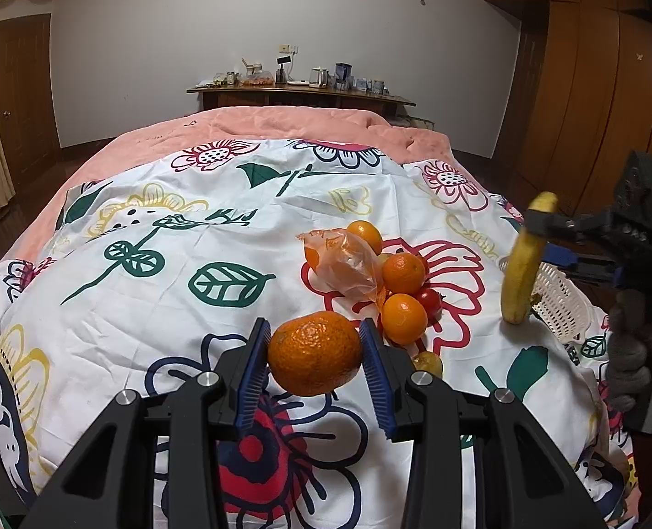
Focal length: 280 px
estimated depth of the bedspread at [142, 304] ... 16.0 centimeters.
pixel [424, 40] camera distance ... 206.3 centimeters.
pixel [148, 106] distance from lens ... 222.4 centimeters.
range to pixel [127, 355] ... 13.3 centimeters.
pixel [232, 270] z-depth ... 20.7 centimeters.
